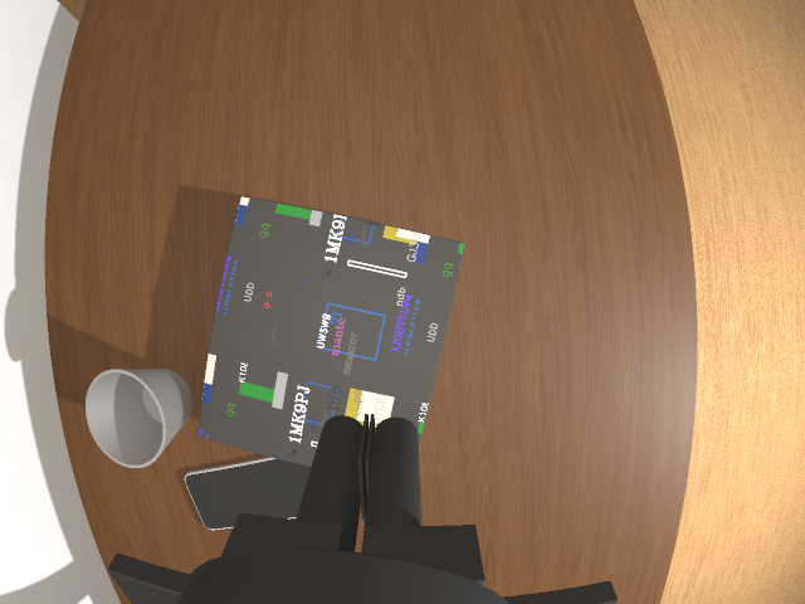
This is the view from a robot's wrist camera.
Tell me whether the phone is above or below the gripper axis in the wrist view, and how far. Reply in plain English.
Should be 22.7 cm down.
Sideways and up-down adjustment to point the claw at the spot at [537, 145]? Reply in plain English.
The offset is 15.4 cm to the right and 11.6 cm up.
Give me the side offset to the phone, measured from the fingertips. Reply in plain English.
15.5 cm to the left or so.
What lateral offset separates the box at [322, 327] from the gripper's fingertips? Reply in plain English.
Something like 6.0 cm to the left.
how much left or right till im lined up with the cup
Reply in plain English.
I'd say 27.1 cm to the left.
